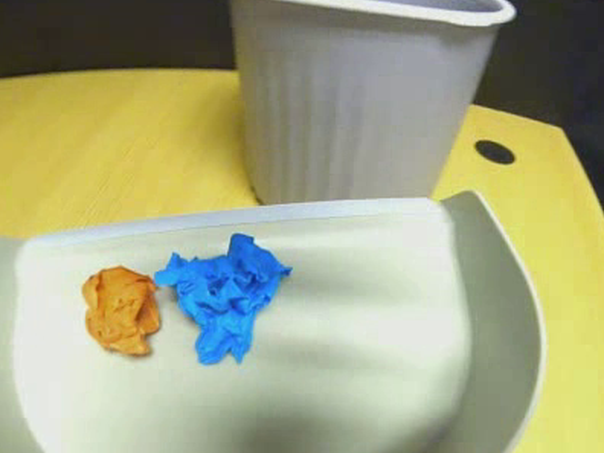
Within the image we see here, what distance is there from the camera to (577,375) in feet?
0.631

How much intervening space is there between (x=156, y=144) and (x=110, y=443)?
0.702 ft

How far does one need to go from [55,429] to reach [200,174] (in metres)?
0.177

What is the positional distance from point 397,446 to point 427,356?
0.037m

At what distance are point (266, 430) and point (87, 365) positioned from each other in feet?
0.226

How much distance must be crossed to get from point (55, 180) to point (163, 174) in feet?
0.220

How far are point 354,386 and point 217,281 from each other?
0.062 metres

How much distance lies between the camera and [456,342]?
16.2cm

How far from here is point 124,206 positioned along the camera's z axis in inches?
9.80

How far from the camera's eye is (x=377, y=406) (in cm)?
14.6

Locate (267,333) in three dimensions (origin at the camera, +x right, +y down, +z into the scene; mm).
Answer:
(-11, 41, 162)

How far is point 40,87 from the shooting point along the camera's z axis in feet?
1.205

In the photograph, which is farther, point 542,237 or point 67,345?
point 542,237

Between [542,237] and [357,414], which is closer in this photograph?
[357,414]

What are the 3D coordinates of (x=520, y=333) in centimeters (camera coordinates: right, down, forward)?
(7.0, 3.4, 14.1)

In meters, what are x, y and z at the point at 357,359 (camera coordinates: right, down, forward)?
(0.019, 0.049, 0.156)

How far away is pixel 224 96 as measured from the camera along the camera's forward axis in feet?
1.127

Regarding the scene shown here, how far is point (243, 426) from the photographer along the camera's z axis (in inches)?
5.51

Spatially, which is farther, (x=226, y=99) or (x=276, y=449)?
(x=226, y=99)

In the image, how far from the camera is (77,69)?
0.386 meters

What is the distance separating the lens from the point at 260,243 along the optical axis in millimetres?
181
